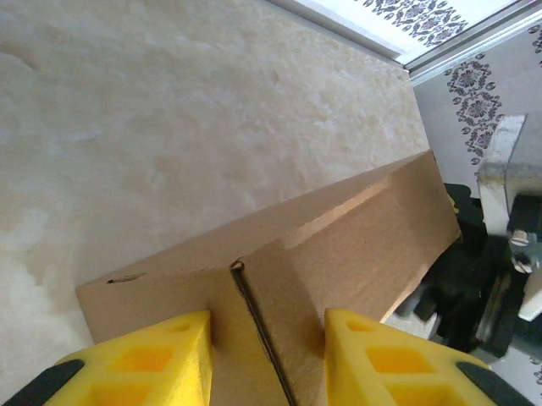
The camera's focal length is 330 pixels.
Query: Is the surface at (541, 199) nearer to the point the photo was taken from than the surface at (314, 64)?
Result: Yes
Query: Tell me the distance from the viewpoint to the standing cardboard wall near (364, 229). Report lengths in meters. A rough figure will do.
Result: About 0.13 meters
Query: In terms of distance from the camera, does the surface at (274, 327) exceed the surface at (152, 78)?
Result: No
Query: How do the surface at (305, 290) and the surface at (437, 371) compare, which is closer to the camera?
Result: The surface at (437, 371)
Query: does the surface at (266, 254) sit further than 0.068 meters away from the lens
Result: Yes
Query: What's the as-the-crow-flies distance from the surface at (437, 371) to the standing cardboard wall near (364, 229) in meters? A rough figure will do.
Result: About 0.07 meters
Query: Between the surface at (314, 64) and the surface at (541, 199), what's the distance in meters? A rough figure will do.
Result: About 0.34 meters
